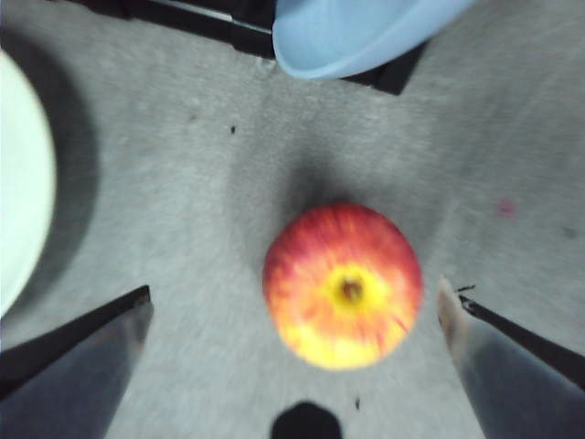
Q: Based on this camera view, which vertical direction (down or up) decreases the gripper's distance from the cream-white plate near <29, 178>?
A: up
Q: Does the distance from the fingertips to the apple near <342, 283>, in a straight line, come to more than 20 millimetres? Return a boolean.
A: true
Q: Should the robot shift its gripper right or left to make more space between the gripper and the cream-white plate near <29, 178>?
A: right
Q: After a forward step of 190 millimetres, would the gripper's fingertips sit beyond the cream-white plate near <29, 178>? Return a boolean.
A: true
